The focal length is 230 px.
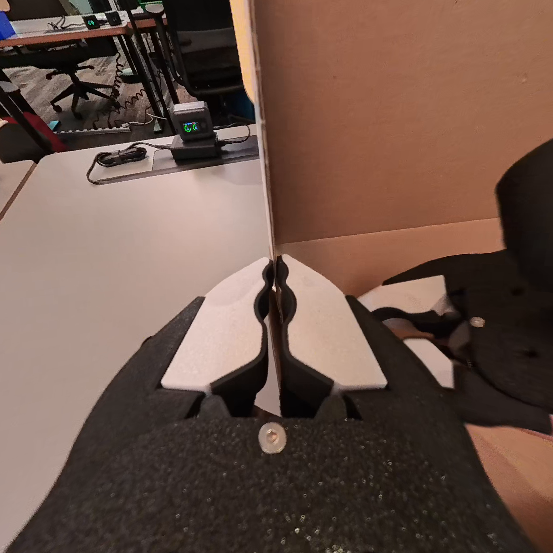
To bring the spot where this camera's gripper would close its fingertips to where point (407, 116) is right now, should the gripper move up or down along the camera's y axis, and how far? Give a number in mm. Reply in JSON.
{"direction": "up", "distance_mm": 99}

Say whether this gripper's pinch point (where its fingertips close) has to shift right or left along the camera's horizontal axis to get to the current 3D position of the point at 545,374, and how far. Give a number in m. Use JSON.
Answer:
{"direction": "right", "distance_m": 0.112}

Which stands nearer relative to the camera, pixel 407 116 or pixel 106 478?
pixel 106 478

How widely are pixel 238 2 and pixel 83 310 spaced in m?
0.37

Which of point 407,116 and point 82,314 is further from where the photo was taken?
point 82,314

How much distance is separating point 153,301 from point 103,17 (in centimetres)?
245.2

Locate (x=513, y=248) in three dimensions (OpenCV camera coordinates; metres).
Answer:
(0.063, -0.008, 0.062)

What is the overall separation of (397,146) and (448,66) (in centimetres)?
4.7

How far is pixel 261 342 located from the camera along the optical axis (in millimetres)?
75

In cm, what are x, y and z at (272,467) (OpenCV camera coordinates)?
(-0.1, 3.7, 4.5)

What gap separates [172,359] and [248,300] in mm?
34

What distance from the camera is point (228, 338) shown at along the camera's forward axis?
0.251ft

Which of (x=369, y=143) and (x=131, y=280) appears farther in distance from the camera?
(x=131, y=280)

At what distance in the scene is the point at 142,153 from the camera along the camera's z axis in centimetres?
53.7

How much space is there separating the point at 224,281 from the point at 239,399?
4.9 centimetres

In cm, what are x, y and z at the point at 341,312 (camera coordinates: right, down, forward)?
(2.4, 1.4, 8.7)

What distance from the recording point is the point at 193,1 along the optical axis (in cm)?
118.6

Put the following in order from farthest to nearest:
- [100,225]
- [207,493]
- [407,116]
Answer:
[100,225] → [407,116] → [207,493]

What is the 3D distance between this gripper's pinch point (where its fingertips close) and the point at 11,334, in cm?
38.8

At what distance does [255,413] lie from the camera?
24.0 cm

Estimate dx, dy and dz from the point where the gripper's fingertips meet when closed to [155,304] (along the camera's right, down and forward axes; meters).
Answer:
(-0.165, 0.049, 0.177)

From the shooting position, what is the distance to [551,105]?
0.536 ft

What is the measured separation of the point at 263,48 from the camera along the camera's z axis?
0.12 m

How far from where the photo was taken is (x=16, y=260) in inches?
14.89

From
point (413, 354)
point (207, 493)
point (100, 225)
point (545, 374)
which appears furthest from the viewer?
point (100, 225)

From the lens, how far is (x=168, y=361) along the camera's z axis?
0.227 ft

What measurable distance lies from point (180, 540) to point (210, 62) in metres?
1.95
